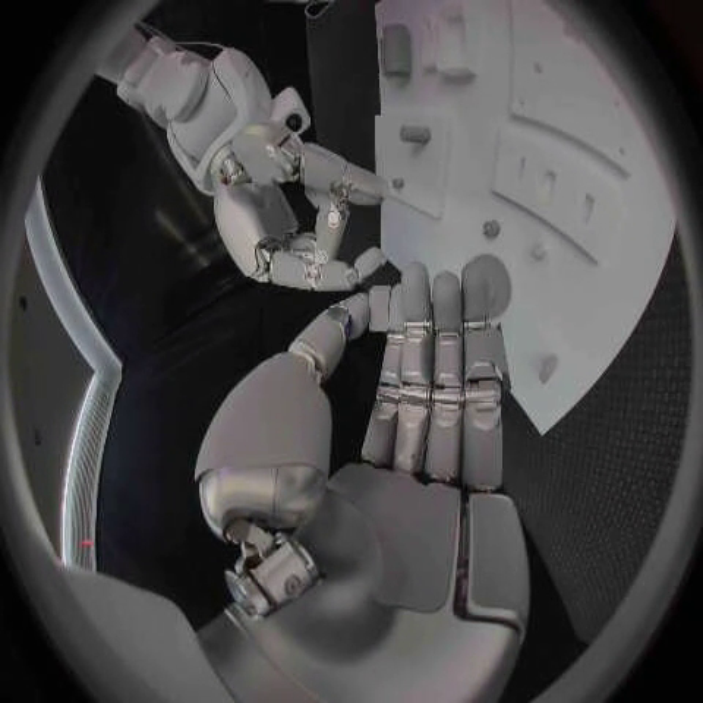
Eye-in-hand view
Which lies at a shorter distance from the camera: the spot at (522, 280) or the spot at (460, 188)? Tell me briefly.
It looks like the spot at (522, 280) is nearer.

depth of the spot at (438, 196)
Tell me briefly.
Its depth is about 209 millimeters.

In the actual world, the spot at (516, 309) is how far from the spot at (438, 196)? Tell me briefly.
142 millimeters or so.

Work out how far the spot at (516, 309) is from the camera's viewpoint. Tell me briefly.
I'd estimate 172 millimeters.

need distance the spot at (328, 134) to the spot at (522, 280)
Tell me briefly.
525 millimeters

